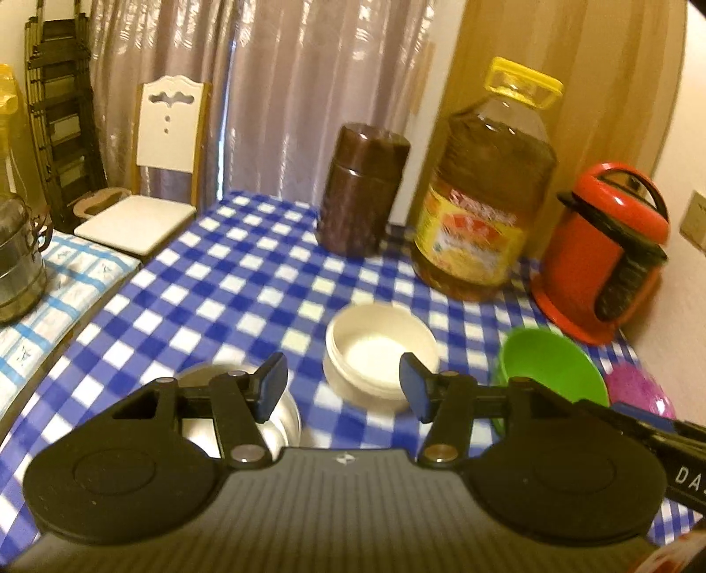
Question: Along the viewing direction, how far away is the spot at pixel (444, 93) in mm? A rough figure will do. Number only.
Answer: 477

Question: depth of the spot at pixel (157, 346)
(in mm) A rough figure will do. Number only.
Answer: 305

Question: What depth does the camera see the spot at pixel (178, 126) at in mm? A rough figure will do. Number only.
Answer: 1099

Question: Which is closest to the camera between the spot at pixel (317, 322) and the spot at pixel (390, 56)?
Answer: spot at pixel (317, 322)

